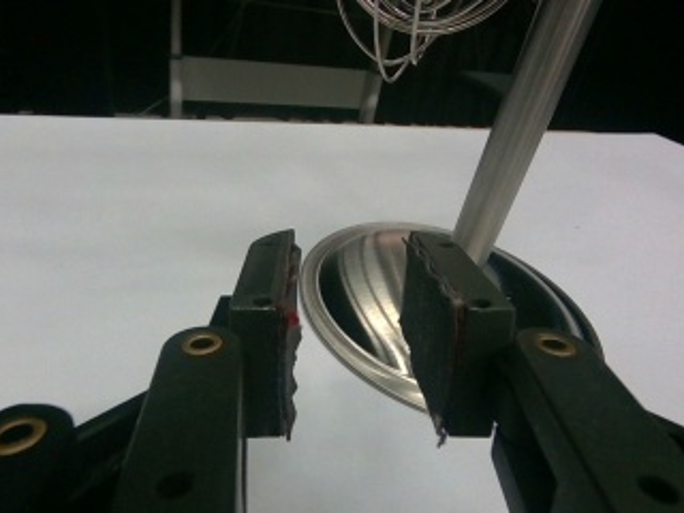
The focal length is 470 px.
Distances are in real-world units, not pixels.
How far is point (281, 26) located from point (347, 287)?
1706mm

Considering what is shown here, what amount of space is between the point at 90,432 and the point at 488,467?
0.470ft

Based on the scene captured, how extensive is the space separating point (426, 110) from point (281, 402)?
7.025ft

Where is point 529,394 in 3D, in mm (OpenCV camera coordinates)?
(26, 19, 66)

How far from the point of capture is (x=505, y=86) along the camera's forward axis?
1.667 meters

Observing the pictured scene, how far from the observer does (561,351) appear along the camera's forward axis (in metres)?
0.073

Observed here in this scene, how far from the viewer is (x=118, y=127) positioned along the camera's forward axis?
1.139 ft

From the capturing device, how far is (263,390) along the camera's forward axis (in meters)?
0.077

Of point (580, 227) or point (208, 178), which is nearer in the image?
point (208, 178)

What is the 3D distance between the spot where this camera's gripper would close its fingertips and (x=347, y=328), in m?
0.091

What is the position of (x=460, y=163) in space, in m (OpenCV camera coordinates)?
(0.103, -0.082, 0.417)

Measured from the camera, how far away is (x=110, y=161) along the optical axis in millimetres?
298

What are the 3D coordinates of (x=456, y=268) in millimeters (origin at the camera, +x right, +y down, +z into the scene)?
(21, 2, 90)

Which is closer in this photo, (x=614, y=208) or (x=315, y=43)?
(x=614, y=208)

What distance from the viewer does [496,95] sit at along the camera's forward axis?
5.258ft

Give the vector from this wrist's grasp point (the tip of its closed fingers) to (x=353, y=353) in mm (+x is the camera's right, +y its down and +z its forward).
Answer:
(3, 32, 78)

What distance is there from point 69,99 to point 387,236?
164.2 centimetres

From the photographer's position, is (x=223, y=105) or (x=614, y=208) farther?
(x=223, y=105)

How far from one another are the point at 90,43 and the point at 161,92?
36.1 centimetres

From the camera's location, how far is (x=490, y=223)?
20.2 centimetres

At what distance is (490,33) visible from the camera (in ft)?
6.333

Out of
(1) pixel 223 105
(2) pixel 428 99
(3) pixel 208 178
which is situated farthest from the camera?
(2) pixel 428 99

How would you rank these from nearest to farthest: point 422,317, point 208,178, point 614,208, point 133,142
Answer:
point 422,317 < point 208,178 < point 133,142 < point 614,208

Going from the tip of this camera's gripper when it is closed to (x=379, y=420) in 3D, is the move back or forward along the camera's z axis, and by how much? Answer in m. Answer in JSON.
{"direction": "forward", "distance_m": 0.057}

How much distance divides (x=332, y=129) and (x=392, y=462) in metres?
0.332

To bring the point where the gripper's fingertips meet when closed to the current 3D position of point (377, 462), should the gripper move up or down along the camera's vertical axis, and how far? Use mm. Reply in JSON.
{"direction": "down", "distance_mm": 62}

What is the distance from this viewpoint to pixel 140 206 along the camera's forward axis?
10.23 inches
